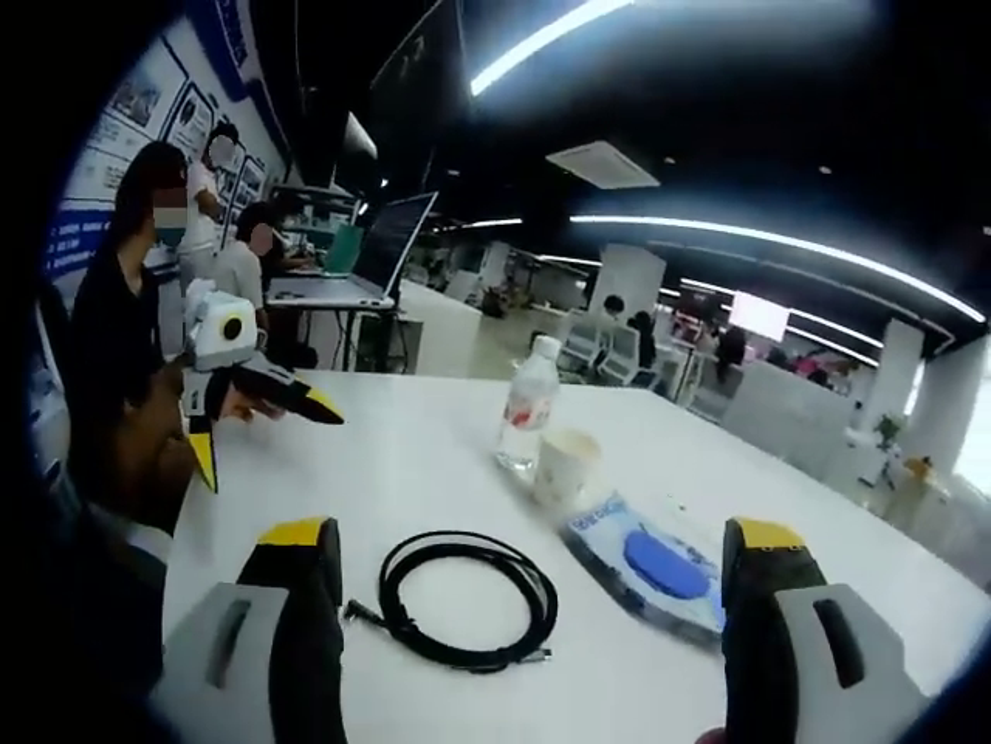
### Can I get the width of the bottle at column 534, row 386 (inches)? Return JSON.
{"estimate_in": 2.0}

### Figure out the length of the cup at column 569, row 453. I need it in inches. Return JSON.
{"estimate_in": 3.7}

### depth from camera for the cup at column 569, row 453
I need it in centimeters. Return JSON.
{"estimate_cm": 32.7}

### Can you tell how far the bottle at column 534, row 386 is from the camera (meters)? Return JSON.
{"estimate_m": 0.392}

